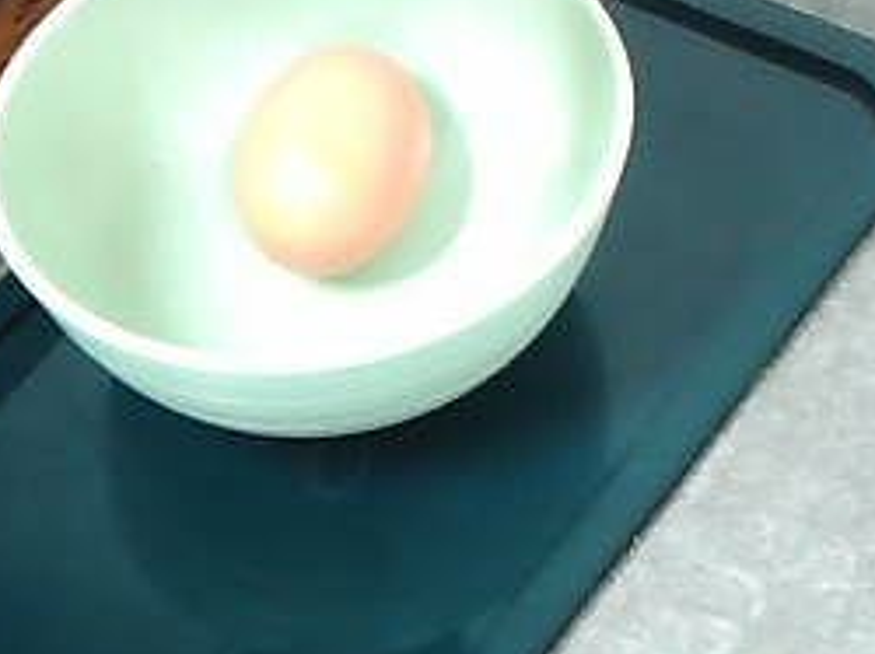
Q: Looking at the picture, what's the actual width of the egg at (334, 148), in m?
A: 0.053 metres
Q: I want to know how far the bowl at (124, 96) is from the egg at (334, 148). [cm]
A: 5.1 centimetres
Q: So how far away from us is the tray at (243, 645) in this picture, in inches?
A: 12.9 inches
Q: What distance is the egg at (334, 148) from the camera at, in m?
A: 0.350 metres
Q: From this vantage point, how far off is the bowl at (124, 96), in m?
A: 0.360 metres
